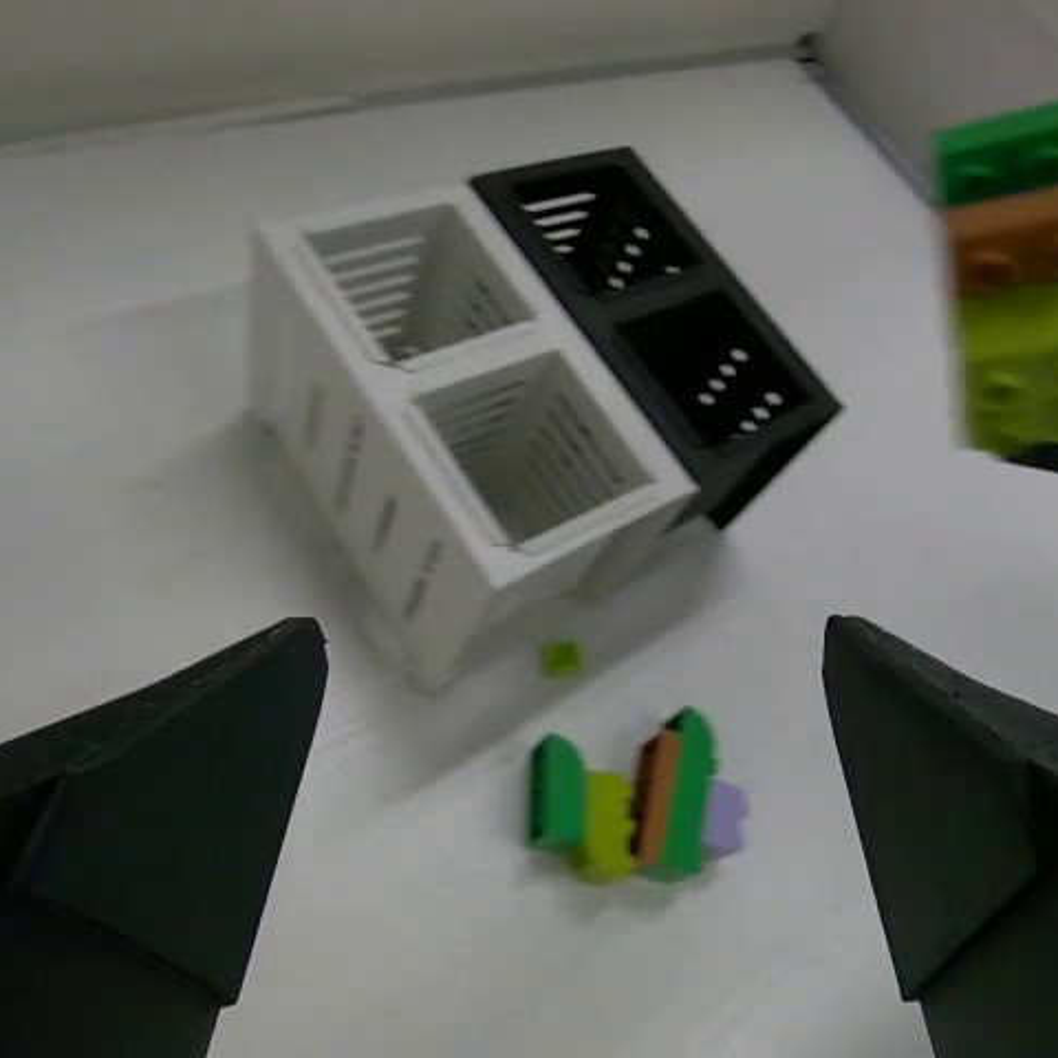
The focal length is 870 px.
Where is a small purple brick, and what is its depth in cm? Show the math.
Position in the image: (730, 805)
Edge pixels: (721, 855), (730, 785)
Span in pixels = √((730 - 721)² + (855 - 785)²) = 71 px
Physical span ≈ 3.3 cm
Distance = focal length × physical span / span in pixels = 870 × 3.3 / 71 = 40.4 cm
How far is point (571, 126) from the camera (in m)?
0.672
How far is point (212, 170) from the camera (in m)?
0.528
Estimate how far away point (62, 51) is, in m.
0.482
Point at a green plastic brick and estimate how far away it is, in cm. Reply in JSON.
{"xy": [1015, 153], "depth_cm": 18.6}
